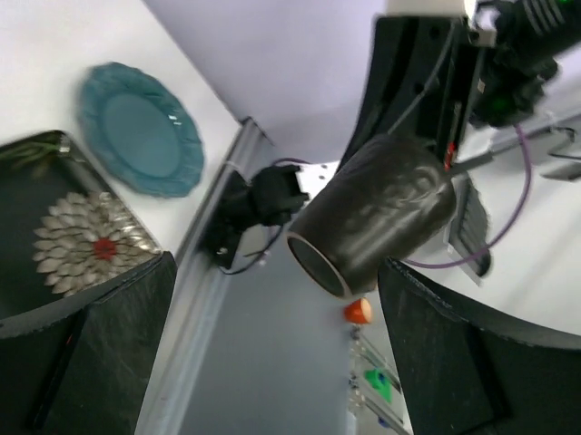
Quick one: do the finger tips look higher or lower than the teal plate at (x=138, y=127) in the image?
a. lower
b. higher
a. lower
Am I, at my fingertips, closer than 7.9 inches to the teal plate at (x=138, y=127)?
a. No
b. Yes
a. No
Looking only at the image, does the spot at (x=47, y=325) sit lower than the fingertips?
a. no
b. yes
b. yes
